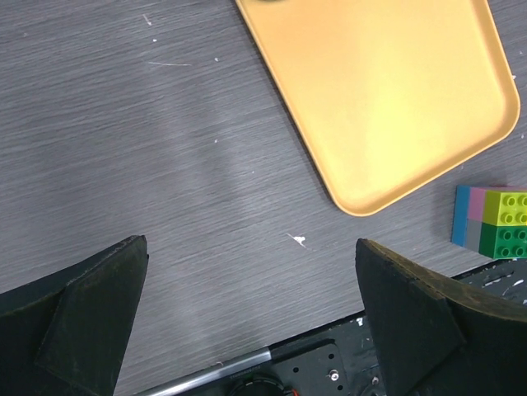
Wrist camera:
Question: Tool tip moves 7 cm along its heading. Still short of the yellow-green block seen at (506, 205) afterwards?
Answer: Yes.

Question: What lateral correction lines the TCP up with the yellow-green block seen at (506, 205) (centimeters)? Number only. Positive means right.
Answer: 23.3

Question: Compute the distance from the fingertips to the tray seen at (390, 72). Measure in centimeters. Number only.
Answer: 27.9

